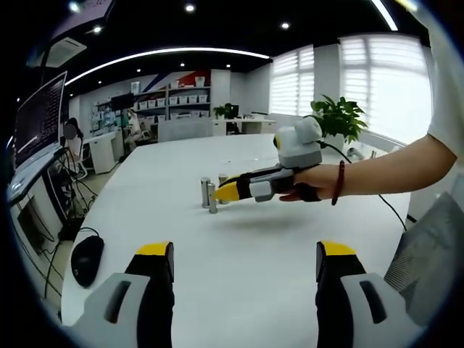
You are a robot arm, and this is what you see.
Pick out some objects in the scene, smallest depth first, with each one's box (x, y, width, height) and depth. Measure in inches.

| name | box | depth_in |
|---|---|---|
| white desk | [62, 135, 340, 213] | 6.9 |
| silver metal cylinder | [207, 183, 11, 31] | 11.6 |
| silver metal cylinder | [201, 177, 9, 31] | 11.7 |
| green potted plant | [309, 95, 59, 55] | 27.7 |
| white window blind | [270, 46, 45, 70] | 118.4 |
| white desk | [212, 118, 64, 18] | 145.1 |
| white storage bin | [157, 98, 8, 9] | 154.3 |
| white storage bin | [169, 96, 9, 9] | 160.0 |
| white storage bin | [178, 96, 10, 8] | 165.0 |
| white storage bin | [195, 76, 10, 11] | 165.0 |

